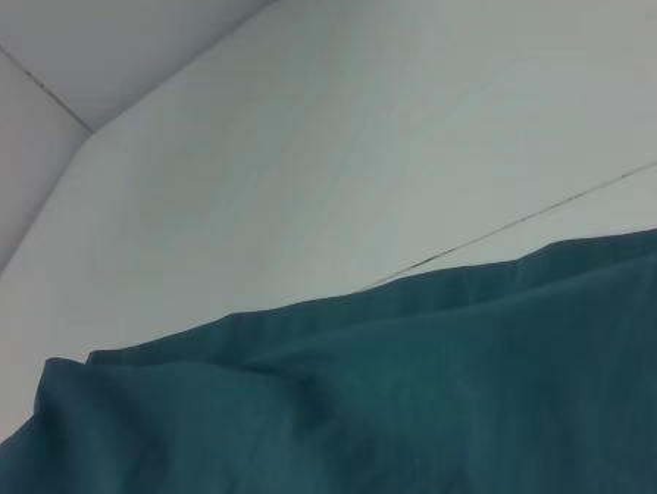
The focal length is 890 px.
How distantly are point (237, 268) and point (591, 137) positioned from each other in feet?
0.925

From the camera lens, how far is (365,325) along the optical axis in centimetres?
48.0

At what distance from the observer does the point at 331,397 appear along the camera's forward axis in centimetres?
45.7

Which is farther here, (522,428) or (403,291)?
(403,291)

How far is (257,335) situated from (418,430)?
0.183 meters

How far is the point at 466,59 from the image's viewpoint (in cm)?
61.5

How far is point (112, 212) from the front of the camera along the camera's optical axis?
3.128ft

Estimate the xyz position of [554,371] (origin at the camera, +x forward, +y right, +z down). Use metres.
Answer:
(0.354, 0.089, 0.049)

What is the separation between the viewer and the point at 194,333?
617 millimetres

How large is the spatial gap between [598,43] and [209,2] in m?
0.672

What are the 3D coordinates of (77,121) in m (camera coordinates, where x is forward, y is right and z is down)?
(1.273, -0.359, -0.180)

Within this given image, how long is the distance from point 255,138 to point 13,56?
0.569 m

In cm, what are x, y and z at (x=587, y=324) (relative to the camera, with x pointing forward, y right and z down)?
(36.1, 10.4, 3.1)

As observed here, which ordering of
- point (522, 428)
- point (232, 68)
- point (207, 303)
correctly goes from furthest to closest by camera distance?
1. point (232, 68)
2. point (207, 303)
3. point (522, 428)

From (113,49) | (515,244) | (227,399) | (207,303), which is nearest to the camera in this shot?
(515,244)

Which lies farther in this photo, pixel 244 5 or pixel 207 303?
pixel 244 5

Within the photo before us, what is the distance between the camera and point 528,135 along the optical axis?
49.8 centimetres

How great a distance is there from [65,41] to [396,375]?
90.0cm

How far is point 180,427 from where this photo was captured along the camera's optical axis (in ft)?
1.788

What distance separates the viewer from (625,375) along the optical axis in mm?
325

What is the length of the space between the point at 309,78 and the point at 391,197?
0.284m

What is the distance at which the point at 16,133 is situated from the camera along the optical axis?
120.1 cm

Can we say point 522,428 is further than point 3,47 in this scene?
No
